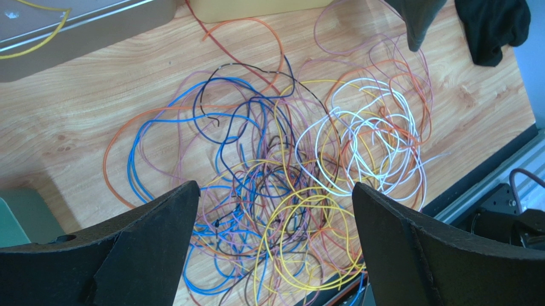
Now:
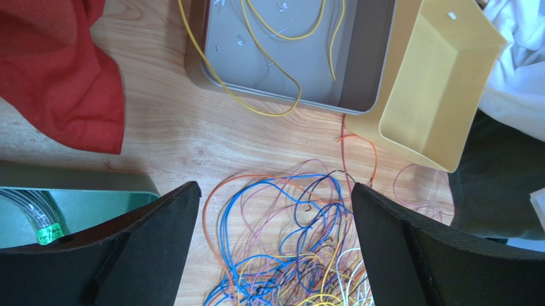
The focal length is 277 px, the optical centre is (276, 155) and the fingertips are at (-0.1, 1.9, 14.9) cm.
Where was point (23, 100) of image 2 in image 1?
out of view
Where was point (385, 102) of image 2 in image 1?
out of view
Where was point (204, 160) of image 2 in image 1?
[70, 142]
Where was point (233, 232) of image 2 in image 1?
[156, 188]
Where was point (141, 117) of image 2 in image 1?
out of view
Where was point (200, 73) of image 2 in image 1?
out of view
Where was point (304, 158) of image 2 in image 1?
[180, 79]
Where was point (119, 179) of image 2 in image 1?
out of view
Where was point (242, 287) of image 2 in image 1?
[203, 231]
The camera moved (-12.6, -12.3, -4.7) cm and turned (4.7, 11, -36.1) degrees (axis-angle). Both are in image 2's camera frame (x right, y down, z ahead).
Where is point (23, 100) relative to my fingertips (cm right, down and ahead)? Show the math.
In image 1: out of view, so can't triangulate
Estimated depth: about 18.6 cm
Right of the camera: about -17.2 cm
Down from the camera: about -3.8 cm
Offset = (right, down, depth) - fingertips = (-17.2, -3.8, 18.6) - (-0.1, 1.9, 14.9) = (-17.1, -5.7, 3.7) cm
Is that point where the fingertips would close? no
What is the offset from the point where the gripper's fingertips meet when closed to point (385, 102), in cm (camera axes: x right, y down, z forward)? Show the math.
In image 1: out of view, so can't triangulate
Estimated depth: about 29.4 cm
Right of the camera: about 11.7 cm
Down from the camera: about -5.7 cm
Offset = (right, down, depth) - fingertips = (11.7, -5.7, 29.4) - (-0.1, 1.9, 14.9) = (11.8, -7.6, 14.5) cm
Is that point where the fingertips would close? no
